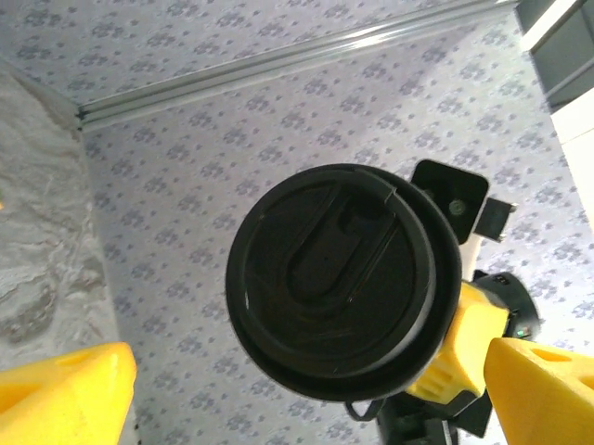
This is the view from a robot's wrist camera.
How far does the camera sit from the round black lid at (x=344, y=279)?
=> 119 millimetres.
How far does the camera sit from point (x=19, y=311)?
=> 486 millimetres.
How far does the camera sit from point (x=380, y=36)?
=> 762 millimetres.
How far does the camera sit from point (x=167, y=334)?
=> 753 millimetres.
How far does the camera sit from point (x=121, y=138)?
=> 805 millimetres.
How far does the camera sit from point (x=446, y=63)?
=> 763 millimetres.
